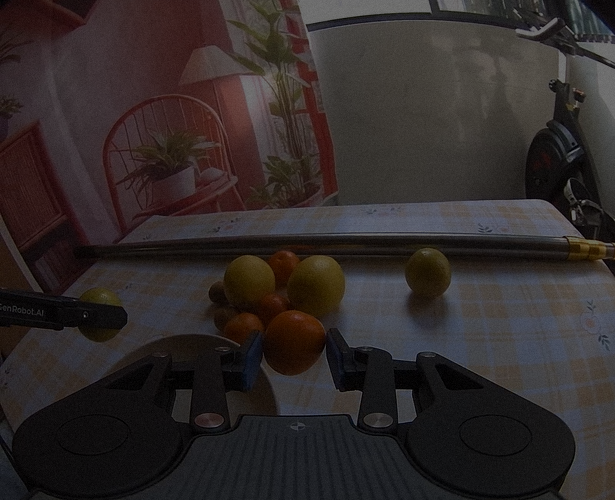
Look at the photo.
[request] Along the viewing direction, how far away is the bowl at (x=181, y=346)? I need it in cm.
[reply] about 25.5 cm
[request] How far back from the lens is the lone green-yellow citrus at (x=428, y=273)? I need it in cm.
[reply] about 24.5 cm
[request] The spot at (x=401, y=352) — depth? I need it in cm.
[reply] about 22.3 cm
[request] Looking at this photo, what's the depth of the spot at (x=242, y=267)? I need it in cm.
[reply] about 28.6 cm
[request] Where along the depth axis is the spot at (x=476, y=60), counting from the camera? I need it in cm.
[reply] about 83.0 cm
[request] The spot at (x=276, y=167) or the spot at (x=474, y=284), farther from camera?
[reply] the spot at (x=276, y=167)
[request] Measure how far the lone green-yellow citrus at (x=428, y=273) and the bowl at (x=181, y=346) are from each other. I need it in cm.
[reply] about 24.2 cm
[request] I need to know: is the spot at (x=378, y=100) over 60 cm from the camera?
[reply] yes
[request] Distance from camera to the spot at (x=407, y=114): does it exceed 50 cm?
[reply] yes
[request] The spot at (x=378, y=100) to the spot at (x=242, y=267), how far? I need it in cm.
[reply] about 120.9 cm
